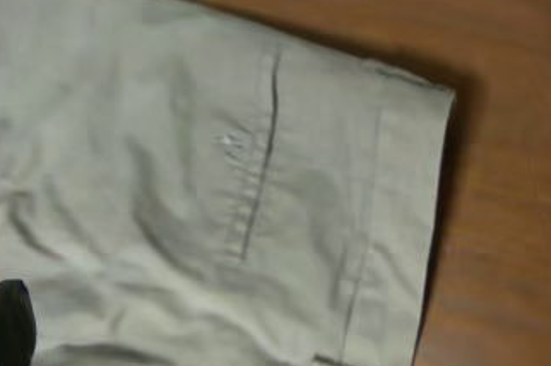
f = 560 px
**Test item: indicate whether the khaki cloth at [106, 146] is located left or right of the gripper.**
Confirmed: left.

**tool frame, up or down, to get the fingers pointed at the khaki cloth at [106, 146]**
Shift down.

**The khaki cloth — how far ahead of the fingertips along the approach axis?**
265 mm or so.

